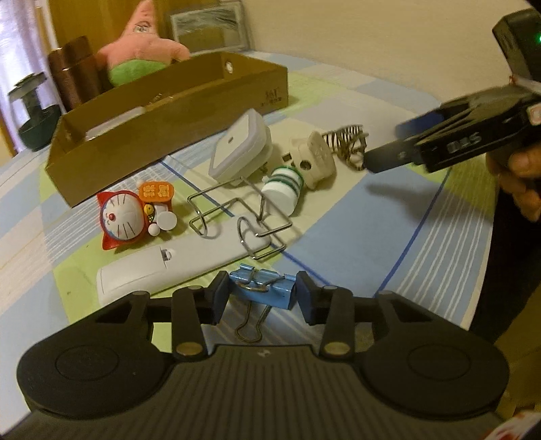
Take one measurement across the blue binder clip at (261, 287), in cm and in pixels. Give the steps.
Physical size: about 2.1 cm
Endpoints: (258, 302), (266, 269)
Size in the image = sqrt((266 - 258)^2 + (302 - 269)^2) = 34 px
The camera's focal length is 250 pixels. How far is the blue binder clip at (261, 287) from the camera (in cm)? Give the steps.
Depth = focal length * physical size / size in the image = 250 * 2.1 / 34 = 15.4 cm
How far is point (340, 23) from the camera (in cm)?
41.9
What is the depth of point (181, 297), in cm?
9.2
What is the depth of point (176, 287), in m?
0.173
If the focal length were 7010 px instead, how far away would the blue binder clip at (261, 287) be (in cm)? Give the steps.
Depth = focal length * physical size / size in the image = 7010 * 2.1 / 34 = 433.0 cm
